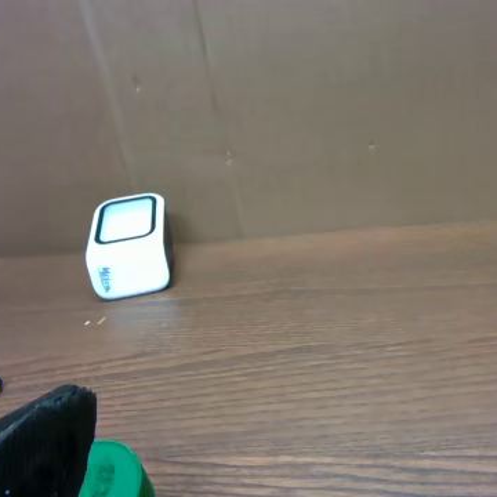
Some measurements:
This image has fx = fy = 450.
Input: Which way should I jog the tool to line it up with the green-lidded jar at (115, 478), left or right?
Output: left
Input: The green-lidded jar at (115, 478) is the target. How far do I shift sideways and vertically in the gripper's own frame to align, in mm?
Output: 90 mm to the left, then 112 mm down
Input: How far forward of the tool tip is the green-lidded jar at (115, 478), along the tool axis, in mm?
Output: 70 mm
